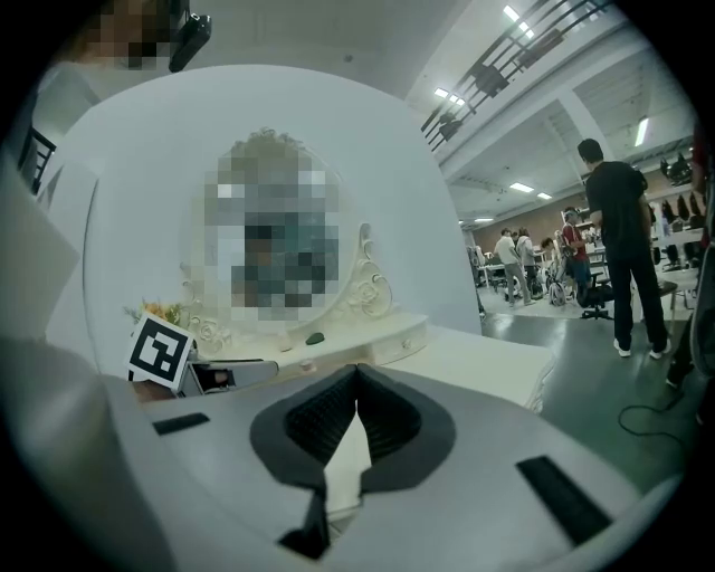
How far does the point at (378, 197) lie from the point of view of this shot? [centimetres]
58.7 cm

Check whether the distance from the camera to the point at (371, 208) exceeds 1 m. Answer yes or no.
no

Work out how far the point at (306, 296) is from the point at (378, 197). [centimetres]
43.9 cm

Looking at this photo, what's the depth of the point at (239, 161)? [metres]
0.437 m

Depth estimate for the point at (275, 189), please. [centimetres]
49.9 cm

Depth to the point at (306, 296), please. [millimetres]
499 mm

